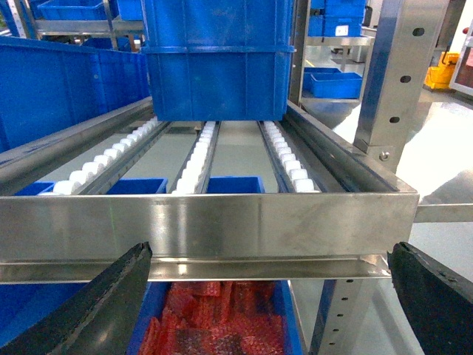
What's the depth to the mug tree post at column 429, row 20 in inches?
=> Not found
